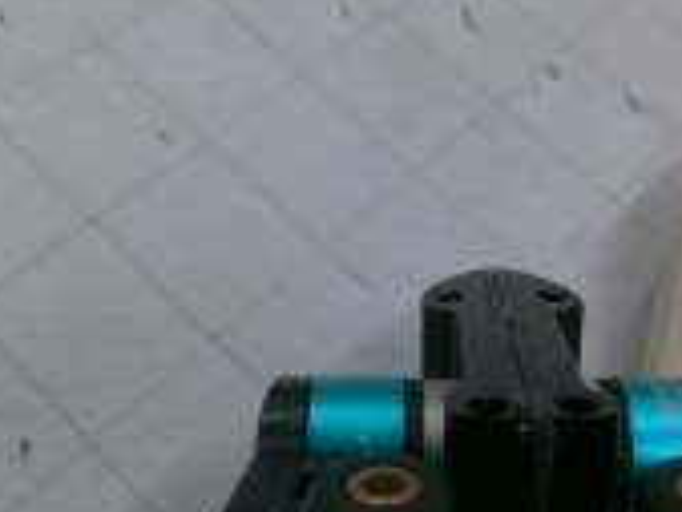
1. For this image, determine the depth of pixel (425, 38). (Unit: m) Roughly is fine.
0.14 m
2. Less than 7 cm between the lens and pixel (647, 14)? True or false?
false
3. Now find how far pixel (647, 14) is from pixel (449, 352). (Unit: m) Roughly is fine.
0.09 m
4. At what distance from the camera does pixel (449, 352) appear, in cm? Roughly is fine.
9 cm
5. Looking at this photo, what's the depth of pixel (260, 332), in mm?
115 mm
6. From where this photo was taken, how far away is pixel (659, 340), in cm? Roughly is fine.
10 cm
